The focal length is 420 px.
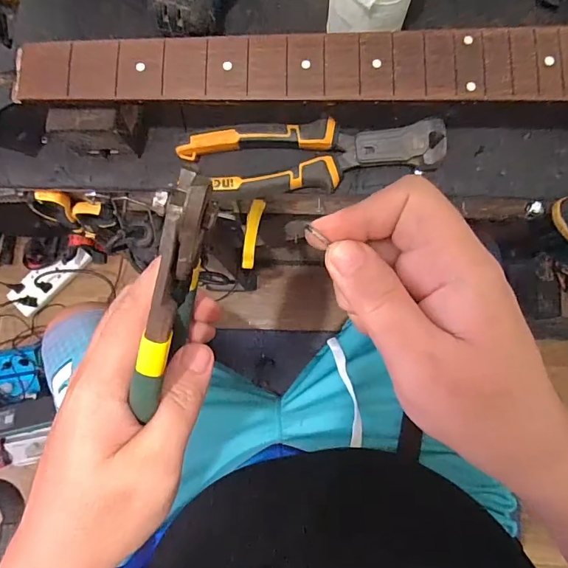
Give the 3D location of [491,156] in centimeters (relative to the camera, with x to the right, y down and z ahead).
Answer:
(16.9, -10.4, 34.5)

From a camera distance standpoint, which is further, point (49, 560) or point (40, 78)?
point (40, 78)

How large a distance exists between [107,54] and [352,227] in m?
0.227

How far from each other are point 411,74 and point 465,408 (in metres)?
0.220

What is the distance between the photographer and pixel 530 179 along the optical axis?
0.342 metres

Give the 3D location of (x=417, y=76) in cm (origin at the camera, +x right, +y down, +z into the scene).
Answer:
(8.9, -13.9, 28.2)

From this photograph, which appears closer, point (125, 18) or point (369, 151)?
point (369, 151)

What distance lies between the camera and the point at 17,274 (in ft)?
3.720

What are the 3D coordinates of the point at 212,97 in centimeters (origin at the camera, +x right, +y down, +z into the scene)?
(-4.8, -12.7, 28.6)

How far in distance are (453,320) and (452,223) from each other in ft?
0.133

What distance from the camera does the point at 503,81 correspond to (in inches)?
10.92

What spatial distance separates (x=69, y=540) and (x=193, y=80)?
0.906ft

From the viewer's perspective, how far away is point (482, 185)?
1.141 ft

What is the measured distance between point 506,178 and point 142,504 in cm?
34.4

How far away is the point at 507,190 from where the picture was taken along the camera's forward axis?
1.132 ft

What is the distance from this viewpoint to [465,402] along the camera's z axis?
0.558 feet

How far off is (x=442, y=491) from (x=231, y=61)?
38.2 cm

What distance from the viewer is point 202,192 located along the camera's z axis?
15.4 cm

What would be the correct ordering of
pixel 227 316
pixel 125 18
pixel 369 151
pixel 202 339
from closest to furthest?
pixel 202 339 < pixel 369 151 < pixel 125 18 < pixel 227 316

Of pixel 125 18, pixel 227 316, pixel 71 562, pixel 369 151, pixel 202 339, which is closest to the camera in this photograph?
pixel 71 562

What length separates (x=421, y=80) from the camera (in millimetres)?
281

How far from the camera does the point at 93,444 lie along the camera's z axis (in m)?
0.192
